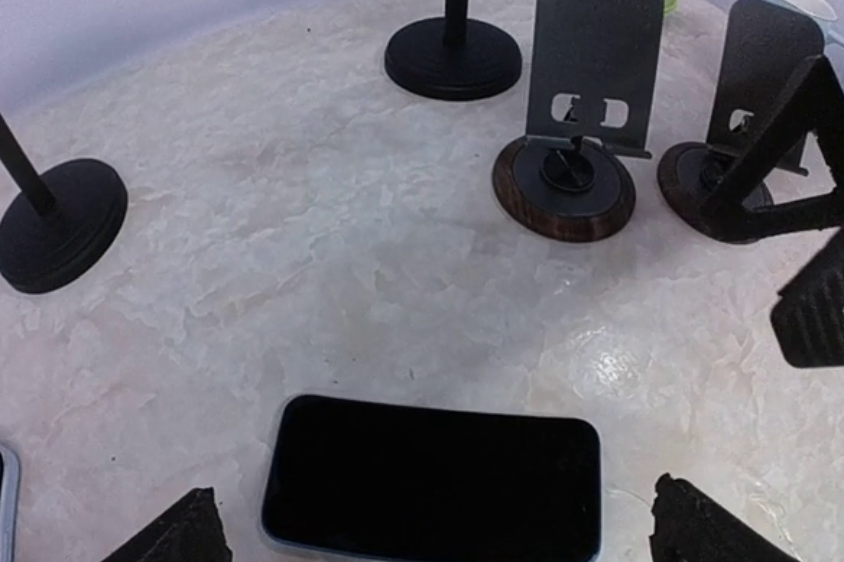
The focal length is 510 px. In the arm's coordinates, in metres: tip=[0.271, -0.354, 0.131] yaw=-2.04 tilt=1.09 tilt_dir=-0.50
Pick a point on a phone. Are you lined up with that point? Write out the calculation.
Phone: pixel (445, 489)
Going straight down, the gripper lands at: (425, 556)
Error right in the picture ≈ 0.010 m
Error up in the picture ≈ 0.030 m
Picture right, in the arm's axes = (cos(yaw), sin(yaw)) = (cos(-2.04), sin(-2.04)) = (-0.452, -0.892)
Picture up, in the arm's axes = (-sin(yaw), cos(yaw)) = (0.892, -0.452)
Move = error right × picture right + error up × picture up = 0.010 × (-0.452, -0.892) + 0.030 × (0.892, -0.452) = (0.022, -0.022) m
Target = tip + move = (0.271, -0.354) + (0.022, -0.022) = (0.293, -0.376) m
Distance to move = √(0.022² + (-0.022)²) = 0.031 m
Lined up (within 0.02 m)? 0.031 ≥ 0.02, so no
